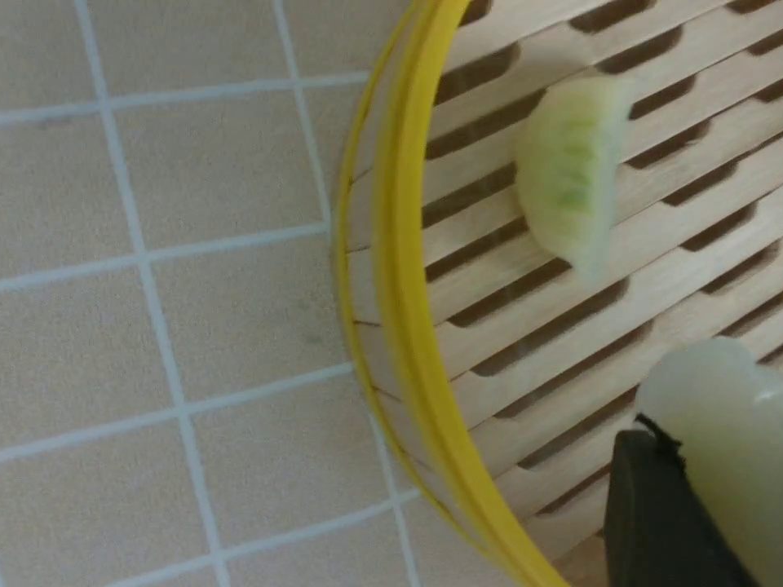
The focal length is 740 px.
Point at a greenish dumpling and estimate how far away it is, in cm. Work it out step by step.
Position in the image: (571, 171)
Edge pixels: (554, 255), (580, 77)
Size in the image = √((580 − 554)² + (255 − 77)²) = 180 px
Physical size ≈ 5.4 cm
Distance from the camera = focal length × physical size / size in the image = 740 × 5.4 / 180 = 22.2 cm
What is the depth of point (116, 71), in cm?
20.7
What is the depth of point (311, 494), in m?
0.216
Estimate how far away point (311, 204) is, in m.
0.223
